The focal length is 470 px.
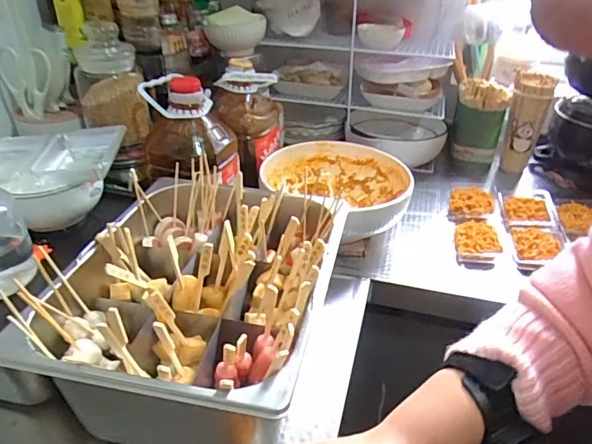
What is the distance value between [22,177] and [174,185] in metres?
0.17

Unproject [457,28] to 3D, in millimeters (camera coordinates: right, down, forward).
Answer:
(359, -430, 1015)

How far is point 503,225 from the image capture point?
78.4cm

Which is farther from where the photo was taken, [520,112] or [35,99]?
[520,112]

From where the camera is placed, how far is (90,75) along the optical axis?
0.70 metres

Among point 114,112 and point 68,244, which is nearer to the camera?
point 68,244

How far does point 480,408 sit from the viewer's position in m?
0.30

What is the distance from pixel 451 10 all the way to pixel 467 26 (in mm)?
52

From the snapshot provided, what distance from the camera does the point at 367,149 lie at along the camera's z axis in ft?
2.79

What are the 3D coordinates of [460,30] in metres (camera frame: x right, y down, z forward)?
(0.368, -0.426, 1.018)

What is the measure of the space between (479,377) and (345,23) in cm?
85.9

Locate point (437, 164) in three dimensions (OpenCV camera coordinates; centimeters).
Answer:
(30.7, -12.6, 99.4)

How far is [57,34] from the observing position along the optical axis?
0.70m

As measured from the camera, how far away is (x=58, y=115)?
0.76 m

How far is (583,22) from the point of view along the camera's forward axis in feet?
1.90

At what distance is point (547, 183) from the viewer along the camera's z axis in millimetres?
960

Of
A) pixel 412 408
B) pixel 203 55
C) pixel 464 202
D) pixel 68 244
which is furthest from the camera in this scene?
pixel 203 55

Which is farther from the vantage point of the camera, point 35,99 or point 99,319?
point 35,99

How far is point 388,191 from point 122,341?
544 millimetres

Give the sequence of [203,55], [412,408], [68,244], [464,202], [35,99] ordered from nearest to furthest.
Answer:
[412,408], [68,244], [35,99], [464,202], [203,55]

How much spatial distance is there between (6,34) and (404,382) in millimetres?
859

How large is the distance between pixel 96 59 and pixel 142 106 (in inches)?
3.39

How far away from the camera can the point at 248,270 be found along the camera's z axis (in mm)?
480
